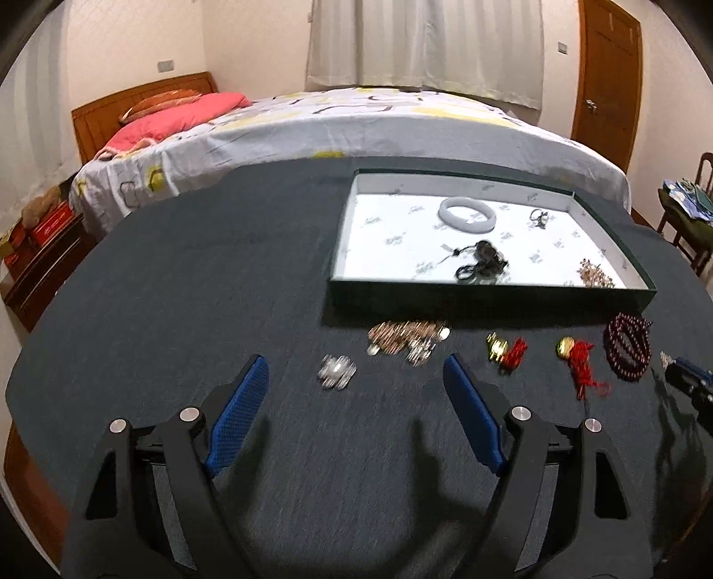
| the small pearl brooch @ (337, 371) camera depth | 0.160 meters |
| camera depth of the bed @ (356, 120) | 0.522 meters |
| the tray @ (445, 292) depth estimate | 0.171 meters |
